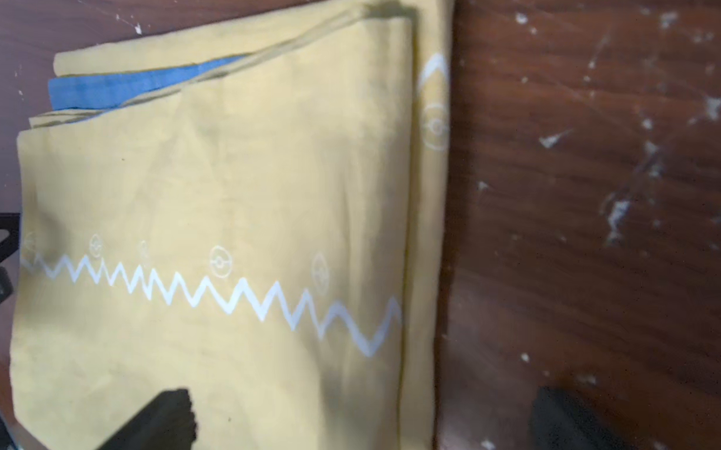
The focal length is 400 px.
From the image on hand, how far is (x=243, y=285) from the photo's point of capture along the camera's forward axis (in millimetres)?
142

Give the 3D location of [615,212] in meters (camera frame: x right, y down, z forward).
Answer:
(0.060, -0.003, 0.098)

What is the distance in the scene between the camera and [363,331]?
0.118m

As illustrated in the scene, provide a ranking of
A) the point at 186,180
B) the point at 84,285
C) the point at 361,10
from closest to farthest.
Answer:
1. the point at 361,10
2. the point at 186,180
3. the point at 84,285

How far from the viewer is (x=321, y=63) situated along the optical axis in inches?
4.71

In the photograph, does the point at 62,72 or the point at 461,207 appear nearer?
the point at 461,207

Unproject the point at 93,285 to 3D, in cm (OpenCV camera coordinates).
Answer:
(-13.7, 2.9, 19.6)

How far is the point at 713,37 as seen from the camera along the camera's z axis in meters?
0.087

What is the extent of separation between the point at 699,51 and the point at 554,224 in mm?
46

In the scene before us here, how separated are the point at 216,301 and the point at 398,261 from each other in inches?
2.97

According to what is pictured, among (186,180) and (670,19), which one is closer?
(670,19)

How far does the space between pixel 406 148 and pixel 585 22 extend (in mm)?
52

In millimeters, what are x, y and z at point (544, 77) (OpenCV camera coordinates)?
(47, -36, 103)

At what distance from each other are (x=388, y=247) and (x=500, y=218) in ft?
0.102

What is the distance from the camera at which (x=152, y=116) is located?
164mm

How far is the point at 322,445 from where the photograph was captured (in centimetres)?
12.8

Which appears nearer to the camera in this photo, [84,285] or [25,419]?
[84,285]

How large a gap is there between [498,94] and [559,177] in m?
0.026

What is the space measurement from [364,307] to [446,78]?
65 millimetres

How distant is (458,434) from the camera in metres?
0.121

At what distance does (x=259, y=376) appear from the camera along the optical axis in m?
0.142

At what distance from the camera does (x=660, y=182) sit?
0.094 metres

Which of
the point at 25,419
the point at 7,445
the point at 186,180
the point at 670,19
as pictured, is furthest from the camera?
the point at 7,445
